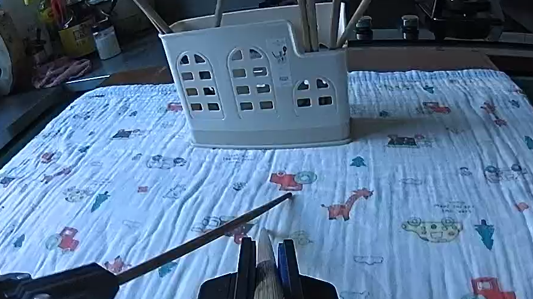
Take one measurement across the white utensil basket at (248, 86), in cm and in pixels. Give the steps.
True size: about 15.7 cm
Opposite edges: (249, 10), (262, 148)
Size in the image = sqrt((262 - 249)^2 + (148 - 10)^2) = 139 px
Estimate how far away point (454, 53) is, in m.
0.579
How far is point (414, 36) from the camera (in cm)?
73.0
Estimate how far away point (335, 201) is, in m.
0.319
